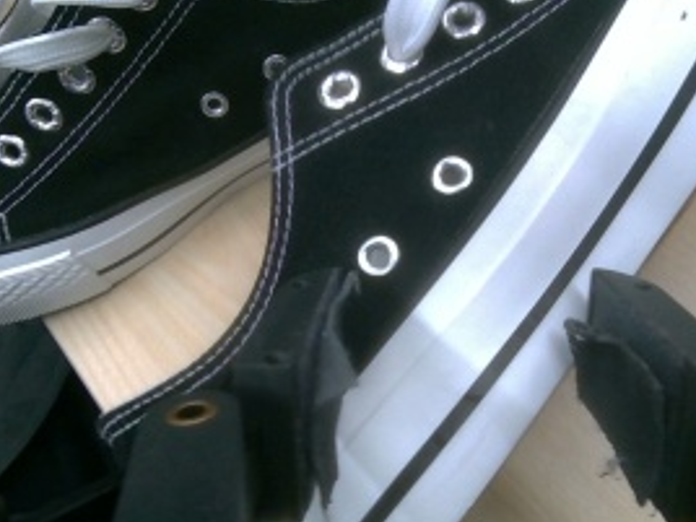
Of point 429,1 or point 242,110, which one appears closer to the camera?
point 429,1

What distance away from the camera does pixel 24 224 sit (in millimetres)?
182

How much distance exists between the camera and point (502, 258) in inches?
3.93

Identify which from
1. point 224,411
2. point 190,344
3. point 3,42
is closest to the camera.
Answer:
point 224,411

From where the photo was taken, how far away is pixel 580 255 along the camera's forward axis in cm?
9.9

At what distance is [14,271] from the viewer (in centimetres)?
18.6

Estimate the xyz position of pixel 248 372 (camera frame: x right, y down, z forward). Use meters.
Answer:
(-0.012, 0.014, 0.073)

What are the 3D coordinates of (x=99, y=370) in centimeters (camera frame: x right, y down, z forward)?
(-8.1, 3.6, 19.5)

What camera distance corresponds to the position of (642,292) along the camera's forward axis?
0.09 m

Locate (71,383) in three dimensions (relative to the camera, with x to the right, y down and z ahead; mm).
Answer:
(-127, 57, 277)

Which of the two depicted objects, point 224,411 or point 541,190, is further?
point 541,190

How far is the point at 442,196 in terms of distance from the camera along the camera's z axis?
123 mm

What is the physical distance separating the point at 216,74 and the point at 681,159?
12.7 cm

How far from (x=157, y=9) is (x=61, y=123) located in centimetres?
4.5

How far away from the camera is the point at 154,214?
19.2cm

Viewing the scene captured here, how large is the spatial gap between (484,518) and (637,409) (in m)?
0.09

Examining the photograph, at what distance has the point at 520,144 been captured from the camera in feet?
0.40

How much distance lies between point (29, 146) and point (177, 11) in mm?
60

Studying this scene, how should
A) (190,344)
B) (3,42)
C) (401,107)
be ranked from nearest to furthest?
1. (401,107)
2. (3,42)
3. (190,344)

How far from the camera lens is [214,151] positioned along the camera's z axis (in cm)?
18.4

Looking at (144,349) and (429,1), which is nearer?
(429,1)

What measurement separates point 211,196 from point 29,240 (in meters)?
0.06

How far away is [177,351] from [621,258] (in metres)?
0.14
